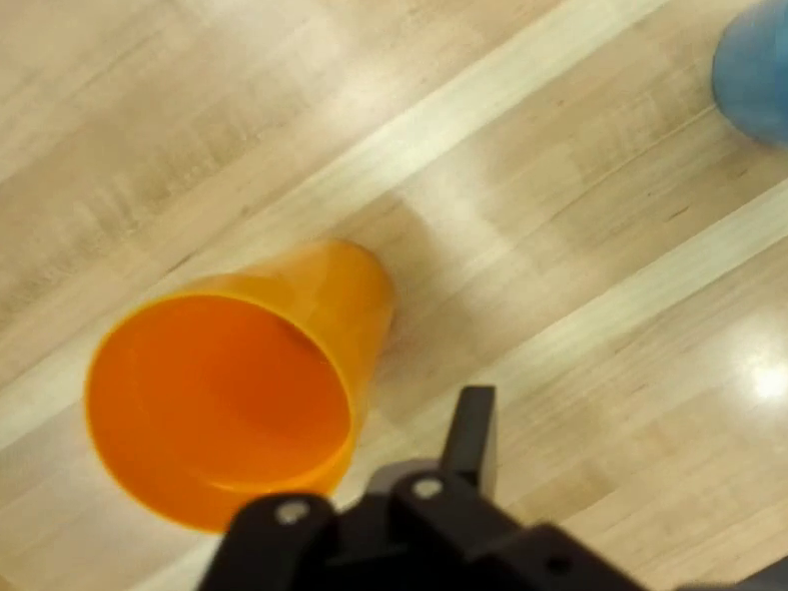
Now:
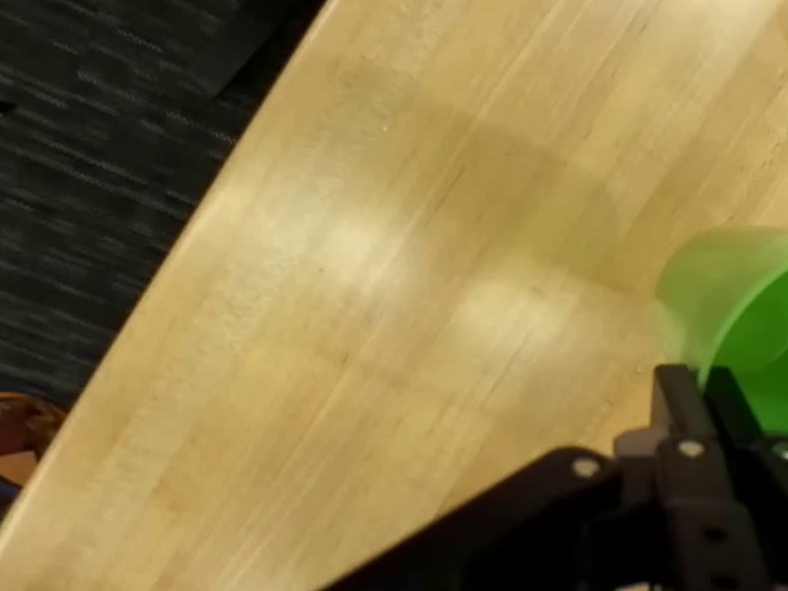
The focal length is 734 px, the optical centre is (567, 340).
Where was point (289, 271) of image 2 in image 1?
out of view
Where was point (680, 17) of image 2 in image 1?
out of view
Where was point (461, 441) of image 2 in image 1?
[38, 125]
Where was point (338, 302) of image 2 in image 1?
out of view
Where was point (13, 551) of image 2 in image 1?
out of view
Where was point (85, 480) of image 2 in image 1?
out of view
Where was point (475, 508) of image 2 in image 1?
on the gripper
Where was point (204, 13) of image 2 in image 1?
out of view
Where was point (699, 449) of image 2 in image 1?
on the gripper
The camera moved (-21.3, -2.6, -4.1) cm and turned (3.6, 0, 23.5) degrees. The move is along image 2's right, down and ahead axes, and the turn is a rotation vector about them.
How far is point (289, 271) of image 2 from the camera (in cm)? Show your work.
Match in image 1: out of view, so can't triangulate
Estimated depth ~ 36.5 cm
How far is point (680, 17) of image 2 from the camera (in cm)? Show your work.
Match in image 1: out of view, so can't triangulate
Estimated depth ~ 37.0 cm
